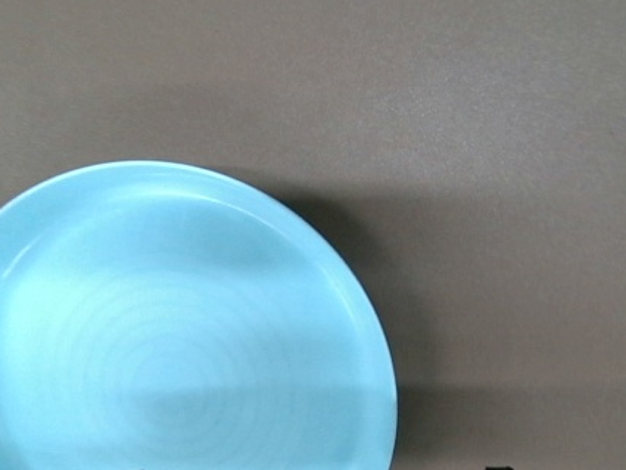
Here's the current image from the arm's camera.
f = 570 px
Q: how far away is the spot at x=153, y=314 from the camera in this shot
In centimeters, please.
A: 23.8 cm.
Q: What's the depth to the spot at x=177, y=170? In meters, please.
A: 0.220 m.
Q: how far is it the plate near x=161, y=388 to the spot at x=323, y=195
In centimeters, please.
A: 10.7 cm.
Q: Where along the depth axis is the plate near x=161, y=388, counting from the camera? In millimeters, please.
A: 242 mm.
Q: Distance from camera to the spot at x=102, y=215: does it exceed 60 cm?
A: No.
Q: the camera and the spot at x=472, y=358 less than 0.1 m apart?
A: No.
